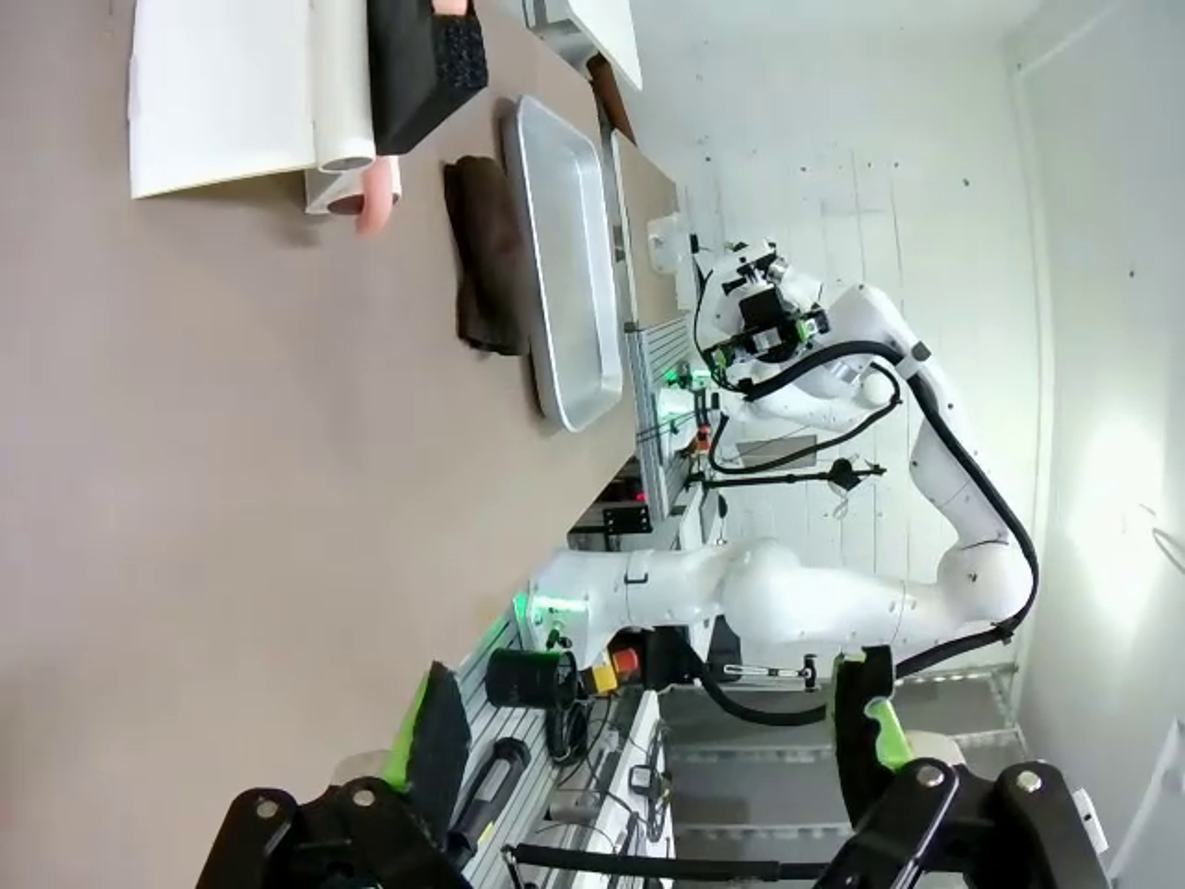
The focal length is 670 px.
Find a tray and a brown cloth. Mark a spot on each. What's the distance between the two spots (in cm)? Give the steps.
Tray: pixel (552, 162), depth ≈ 75.3 cm
Brown cloth: pixel (495, 291), depth ≈ 53.0 cm
Offset across the image ≈ 22.1 cm
Depth offset = 75.3 - 53.0 = 22.3 cm
Straight-line distance = √(offset across the image² + depth offset²) = √(22.1² + 22.3²) = 31.4 cm
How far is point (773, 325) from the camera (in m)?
0.793
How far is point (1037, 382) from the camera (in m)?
3.135
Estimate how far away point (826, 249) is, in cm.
341.8
